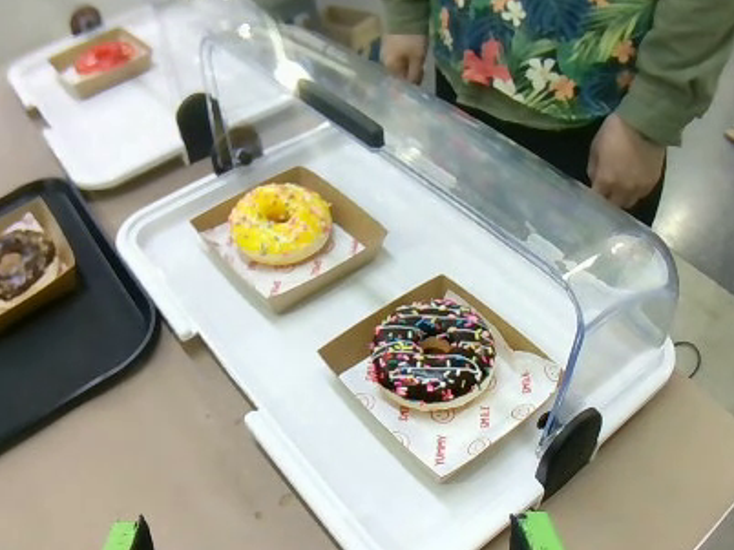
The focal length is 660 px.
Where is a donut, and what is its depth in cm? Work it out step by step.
Pixel: (435, 353)
Edges: (371, 359), (495, 349)
Apparent size = √((495 − 371)² + (359 − 349)²) = 124 px
Actual size ≈ 9.0 cm
Distance from the camera = focal length × actual size ÷ apparent size = 660 × 9.0 ÷ 124 = 47.9 cm
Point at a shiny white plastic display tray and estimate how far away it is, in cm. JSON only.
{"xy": [406, 527], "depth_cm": 42.2}
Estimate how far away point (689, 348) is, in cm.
138.5
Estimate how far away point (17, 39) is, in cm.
273.0
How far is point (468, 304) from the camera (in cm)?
52.2
